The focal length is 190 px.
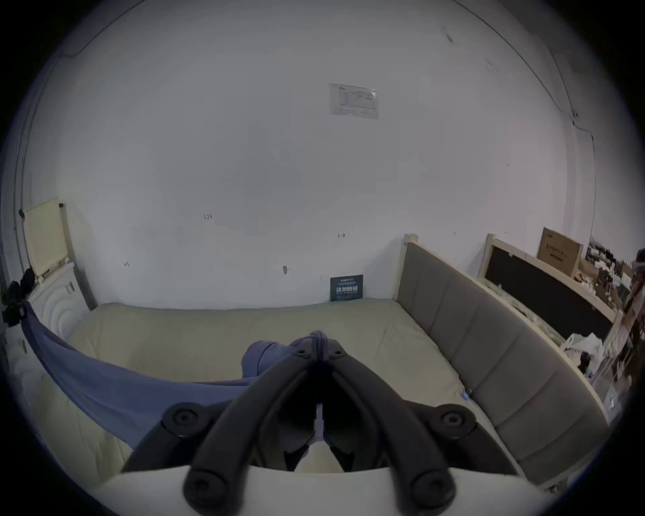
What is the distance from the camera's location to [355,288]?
100.4 centimetres

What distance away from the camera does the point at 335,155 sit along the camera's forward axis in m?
0.745

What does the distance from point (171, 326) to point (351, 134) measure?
48.37 inches

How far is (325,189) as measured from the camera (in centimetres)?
79.5

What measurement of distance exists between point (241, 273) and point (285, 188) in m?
0.449

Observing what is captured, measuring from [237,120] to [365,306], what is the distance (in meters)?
1.041

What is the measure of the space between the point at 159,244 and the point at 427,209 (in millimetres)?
1413

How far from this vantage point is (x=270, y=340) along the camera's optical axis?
27.72 inches

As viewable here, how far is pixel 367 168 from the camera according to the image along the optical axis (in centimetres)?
78.6

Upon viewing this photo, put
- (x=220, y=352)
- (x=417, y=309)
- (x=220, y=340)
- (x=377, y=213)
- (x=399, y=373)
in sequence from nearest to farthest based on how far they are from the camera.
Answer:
1. (x=399, y=373)
2. (x=220, y=352)
3. (x=220, y=340)
4. (x=417, y=309)
5. (x=377, y=213)

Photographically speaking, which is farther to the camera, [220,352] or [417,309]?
[417,309]

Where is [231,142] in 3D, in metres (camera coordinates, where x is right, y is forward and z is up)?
(-0.379, 0.644, 0.481)

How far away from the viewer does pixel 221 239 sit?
2.591 feet

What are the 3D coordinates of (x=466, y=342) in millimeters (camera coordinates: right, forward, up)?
(456, 457, -266)

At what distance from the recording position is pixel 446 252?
1046 mm

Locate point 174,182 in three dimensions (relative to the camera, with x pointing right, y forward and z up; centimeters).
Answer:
(-66.5, 64.5, 33.9)

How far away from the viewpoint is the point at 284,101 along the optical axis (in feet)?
2.015

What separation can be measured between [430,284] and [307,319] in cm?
54.8

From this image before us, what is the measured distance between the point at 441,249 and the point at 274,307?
102.6cm

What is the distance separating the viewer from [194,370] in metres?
0.513

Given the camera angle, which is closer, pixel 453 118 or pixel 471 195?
pixel 453 118

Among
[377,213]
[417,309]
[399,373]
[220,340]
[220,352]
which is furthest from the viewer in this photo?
[377,213]

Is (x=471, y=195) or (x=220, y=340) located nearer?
(x=220, y=340)
